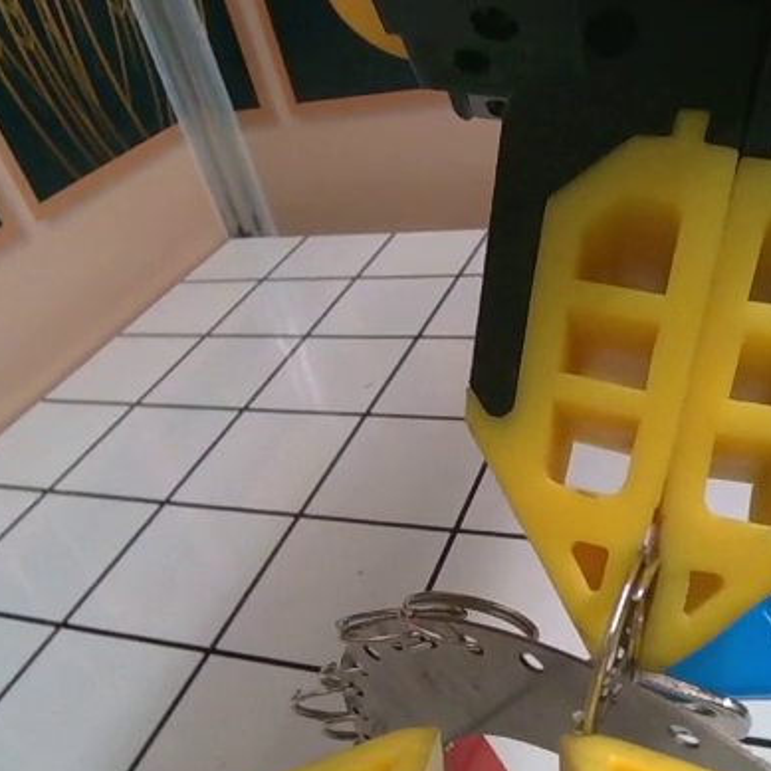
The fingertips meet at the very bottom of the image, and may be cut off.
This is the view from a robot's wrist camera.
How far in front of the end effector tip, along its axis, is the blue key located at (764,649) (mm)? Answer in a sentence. The gripper's remaining advance to be level with the blue key located at (764,649) is 32 millimeters.
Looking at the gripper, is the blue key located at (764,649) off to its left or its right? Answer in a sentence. The blue key located at (764,649) is positioned to the gripper's right.
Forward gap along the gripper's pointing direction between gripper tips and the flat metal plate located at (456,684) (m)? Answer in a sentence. Moving straight along its axis, the tool tip reaches the level of the flat metal plate located at (456,684) after 0.015 meters.
